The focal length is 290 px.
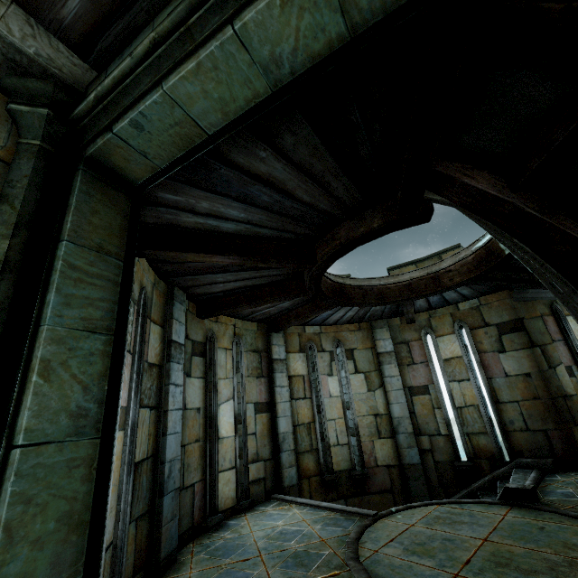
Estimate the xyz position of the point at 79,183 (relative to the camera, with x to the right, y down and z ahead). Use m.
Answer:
(-1.40, -0.70, 1.93)

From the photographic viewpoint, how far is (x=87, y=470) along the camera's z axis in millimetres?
1530

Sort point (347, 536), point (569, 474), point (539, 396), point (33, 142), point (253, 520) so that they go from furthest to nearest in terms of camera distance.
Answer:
point (539, 396) → point (569, 474) → point (253, 520) → point (347, 536) → point (33, 142)

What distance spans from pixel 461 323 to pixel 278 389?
5460 mm

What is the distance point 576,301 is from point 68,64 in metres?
4.83

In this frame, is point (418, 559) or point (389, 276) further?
point (389, 276)

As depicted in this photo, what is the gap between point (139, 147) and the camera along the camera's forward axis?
78.1 inches

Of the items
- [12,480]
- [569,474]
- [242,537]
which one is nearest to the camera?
[12,480]

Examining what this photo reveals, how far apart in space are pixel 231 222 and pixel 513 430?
8163 mm

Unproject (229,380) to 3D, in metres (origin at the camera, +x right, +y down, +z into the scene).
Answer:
(-1.38, 2.14, 6.75)

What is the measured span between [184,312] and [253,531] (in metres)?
3.99

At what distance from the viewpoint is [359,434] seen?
26.5ft

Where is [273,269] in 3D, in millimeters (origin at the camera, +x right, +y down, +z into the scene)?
(-281, -345, 5133)

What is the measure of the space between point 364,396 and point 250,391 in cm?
348

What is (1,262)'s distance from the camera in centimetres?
149

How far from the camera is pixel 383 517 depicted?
16.0 ft

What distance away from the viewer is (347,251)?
416 cm

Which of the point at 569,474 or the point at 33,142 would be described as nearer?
the point at 33,142

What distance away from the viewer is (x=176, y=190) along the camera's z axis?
3.13m

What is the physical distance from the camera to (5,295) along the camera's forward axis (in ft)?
4.79

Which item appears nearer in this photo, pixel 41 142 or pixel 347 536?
pixel 41 142

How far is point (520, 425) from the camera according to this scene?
22.6 feet

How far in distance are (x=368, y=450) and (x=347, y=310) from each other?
12.8 feet
